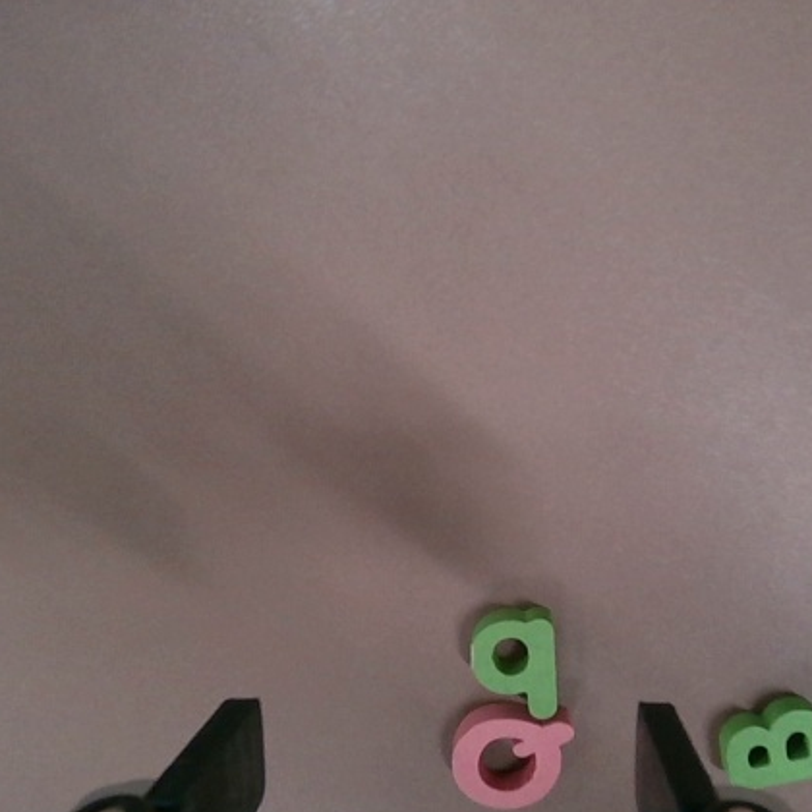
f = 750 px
**Question:** On a mirror-reversed display of this view, which side of the pink letter at pixel column 517, row 789 would the small green foam letter at pixel column 774, row 747 show up on, left or right?
**Answer:** left

**Question:** If the gripper is at the image centre, which way, left or right, must it move in the image to get away from the small green foam letter at pixel column 774, row 747?
**Answer:** left

